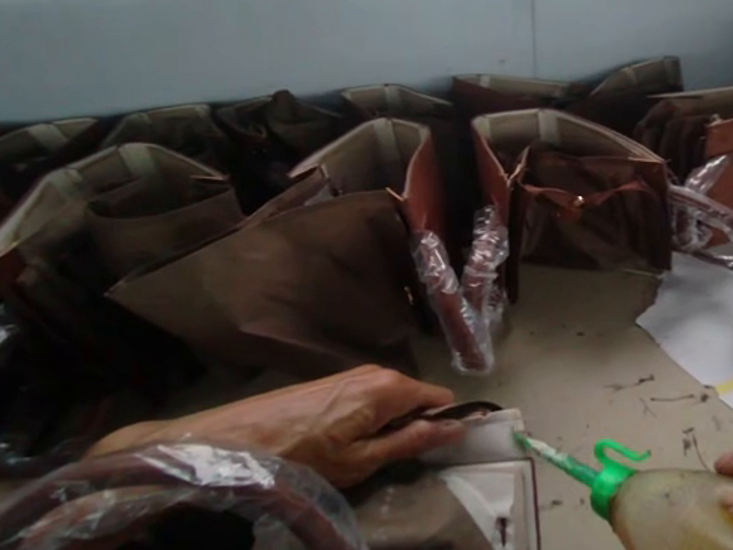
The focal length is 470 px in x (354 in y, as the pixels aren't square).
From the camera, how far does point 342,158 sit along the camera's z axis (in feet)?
1.613

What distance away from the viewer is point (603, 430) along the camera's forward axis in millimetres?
364

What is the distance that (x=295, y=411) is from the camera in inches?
9.84

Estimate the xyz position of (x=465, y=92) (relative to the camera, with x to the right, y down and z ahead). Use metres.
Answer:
(0.142, -0.375, 0.682)

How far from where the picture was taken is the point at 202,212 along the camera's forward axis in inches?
16.57

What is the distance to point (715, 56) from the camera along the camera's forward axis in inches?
29.87

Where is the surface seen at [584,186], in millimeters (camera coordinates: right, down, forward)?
(210, -113, 425)

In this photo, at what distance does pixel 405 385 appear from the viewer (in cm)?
26.3

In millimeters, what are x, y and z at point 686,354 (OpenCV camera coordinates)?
(284, 103, 394)

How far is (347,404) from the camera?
0.826 feet

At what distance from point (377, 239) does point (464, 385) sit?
0.186 m

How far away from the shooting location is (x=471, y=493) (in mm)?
259

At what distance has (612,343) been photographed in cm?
42.9

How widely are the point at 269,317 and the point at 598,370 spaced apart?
0.276 m
